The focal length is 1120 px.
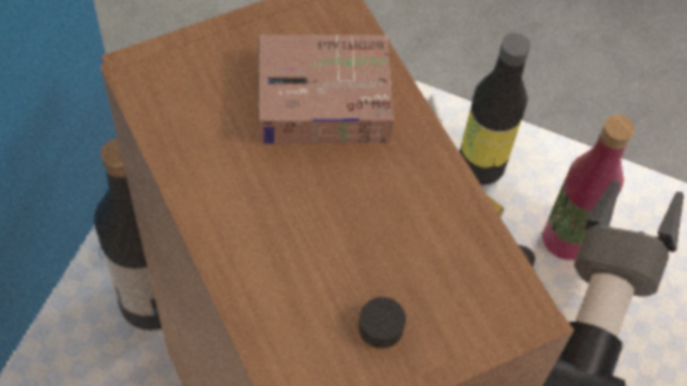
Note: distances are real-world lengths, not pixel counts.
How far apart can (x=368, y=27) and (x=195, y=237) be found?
0.670 feet

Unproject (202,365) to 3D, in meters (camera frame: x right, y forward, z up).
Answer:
(-0.114, 0.900, -0.139)

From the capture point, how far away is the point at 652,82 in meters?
2.528

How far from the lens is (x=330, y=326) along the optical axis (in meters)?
0.676

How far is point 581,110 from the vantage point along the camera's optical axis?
247.8cm

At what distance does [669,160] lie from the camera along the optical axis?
242.2 cm

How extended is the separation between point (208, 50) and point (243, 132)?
72 mm

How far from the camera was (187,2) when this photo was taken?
2581 mm

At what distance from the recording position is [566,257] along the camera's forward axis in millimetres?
1282

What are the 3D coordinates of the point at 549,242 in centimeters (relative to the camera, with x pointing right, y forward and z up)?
(23.7, 128.2, -5.6)

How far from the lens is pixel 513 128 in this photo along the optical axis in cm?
124.0

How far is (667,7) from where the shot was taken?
104.02 inches

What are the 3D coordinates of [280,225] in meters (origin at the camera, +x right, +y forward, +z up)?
(-0.040, 0.710, -0.021)

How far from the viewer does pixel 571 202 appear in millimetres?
1195
